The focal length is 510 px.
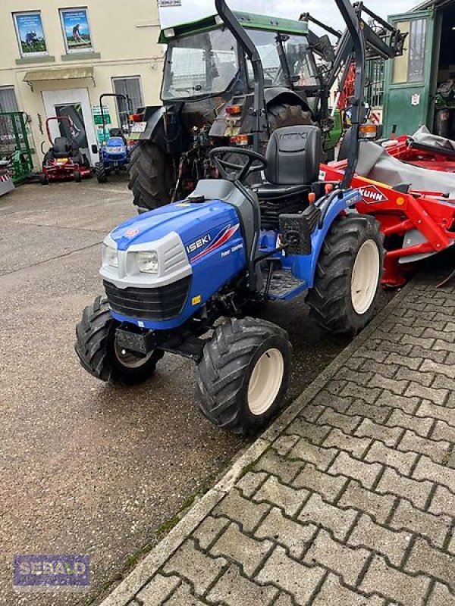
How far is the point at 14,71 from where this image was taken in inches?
530

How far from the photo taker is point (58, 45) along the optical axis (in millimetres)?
13367

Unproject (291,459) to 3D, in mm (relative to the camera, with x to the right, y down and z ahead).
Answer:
(280, 684, 2244)

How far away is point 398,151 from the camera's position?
5.42 m

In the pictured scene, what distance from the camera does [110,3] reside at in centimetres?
1316

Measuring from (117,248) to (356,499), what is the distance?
147 cm

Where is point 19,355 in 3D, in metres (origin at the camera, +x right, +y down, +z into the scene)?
(-1.42, 0.36, 3.50)

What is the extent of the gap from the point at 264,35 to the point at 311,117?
1.09m

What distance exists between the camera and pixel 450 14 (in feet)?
30.3

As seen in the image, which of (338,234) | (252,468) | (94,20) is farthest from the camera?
(94,20)

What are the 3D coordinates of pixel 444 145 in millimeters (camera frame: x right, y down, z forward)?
(2375, -1728, 5617)

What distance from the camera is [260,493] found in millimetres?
2068

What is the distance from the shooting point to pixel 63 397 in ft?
9.67

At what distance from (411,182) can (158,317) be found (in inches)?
118

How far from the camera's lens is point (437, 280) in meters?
4.05

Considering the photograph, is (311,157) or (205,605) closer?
(205,605)

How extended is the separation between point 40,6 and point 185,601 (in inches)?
586

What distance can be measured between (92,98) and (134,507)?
44.8 feet

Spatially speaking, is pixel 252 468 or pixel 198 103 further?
pixel 198 103

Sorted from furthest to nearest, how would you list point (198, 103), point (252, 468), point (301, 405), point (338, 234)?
point (198, 103) > point (338, 234) > point (301, 405) > point (252, 468)

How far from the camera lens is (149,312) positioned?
2328 mm

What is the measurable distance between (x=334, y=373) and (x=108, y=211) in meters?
6.42

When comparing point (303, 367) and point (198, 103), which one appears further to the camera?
point (198, 103)
